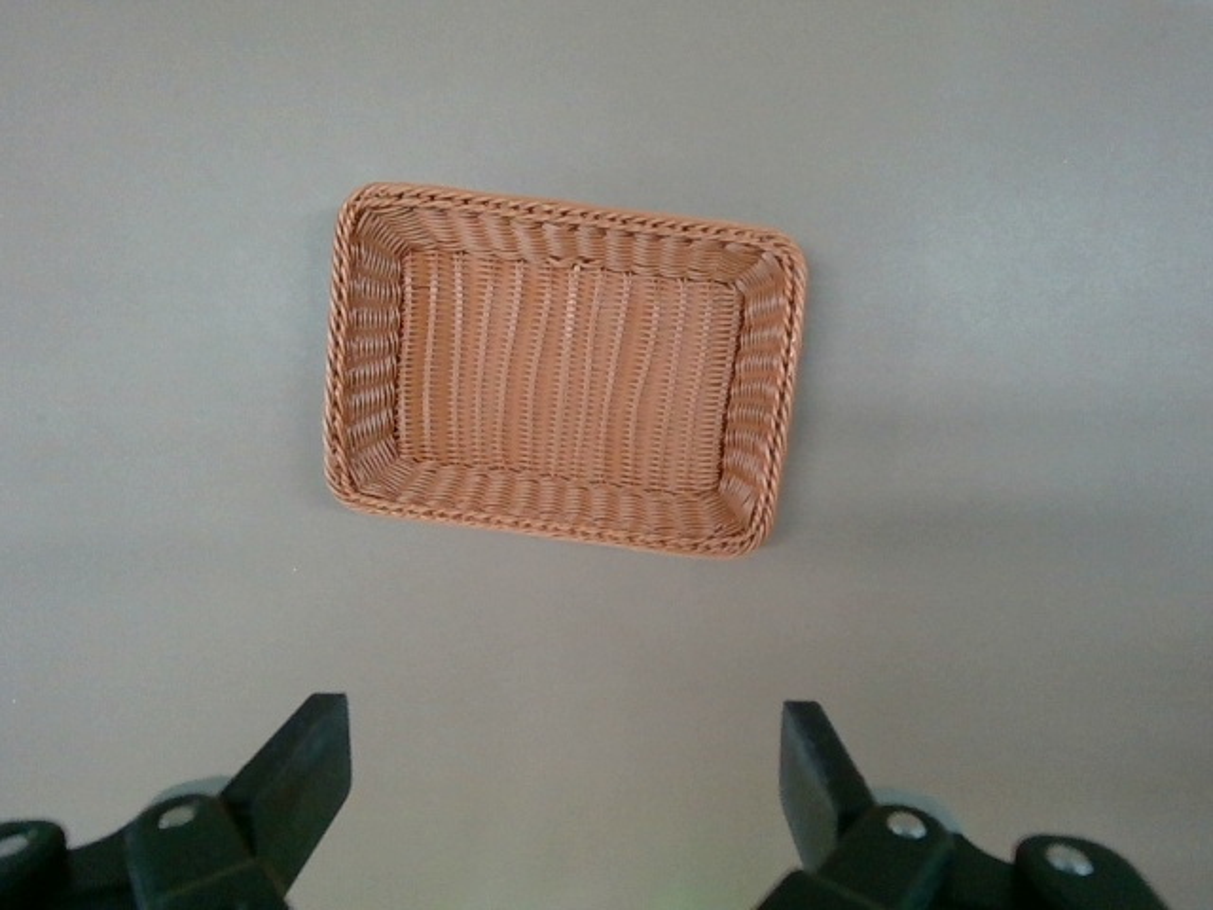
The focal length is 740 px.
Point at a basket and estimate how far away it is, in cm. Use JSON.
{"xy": [571, 370], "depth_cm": 60.0}
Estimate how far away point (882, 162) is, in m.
0.573
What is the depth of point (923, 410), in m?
0.602
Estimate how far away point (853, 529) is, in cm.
61.9
